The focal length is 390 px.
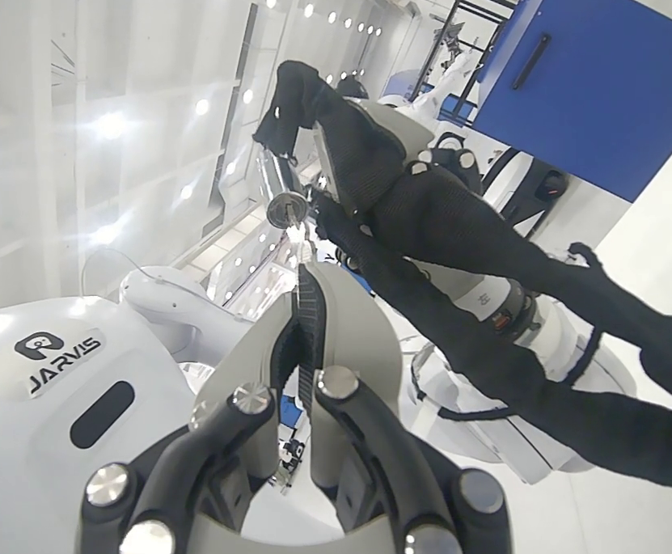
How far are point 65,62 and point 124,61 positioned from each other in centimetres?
62.3

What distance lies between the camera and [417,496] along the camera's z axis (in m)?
0.067

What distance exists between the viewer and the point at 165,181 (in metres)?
4.599

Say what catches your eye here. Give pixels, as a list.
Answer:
- key (302, 254)

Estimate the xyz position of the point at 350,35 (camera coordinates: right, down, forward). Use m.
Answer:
(0.298, -4.169, 6.868)

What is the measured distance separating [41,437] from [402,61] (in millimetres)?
7634

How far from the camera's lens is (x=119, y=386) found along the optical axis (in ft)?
1.039

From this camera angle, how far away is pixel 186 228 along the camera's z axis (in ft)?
17.597

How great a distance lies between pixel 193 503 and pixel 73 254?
4620 mm

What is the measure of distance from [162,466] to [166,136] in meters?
4.964

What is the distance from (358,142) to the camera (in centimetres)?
18.7

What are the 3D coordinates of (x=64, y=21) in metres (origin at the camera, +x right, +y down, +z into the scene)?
(-2.164, -2.086, 2.838)

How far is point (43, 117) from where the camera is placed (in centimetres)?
297.6

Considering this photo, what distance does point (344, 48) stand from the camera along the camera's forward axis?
6867mm

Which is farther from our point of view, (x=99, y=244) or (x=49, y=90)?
(x=99, y=244)

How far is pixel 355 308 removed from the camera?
0.109 m

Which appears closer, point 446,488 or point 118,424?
point 446,488
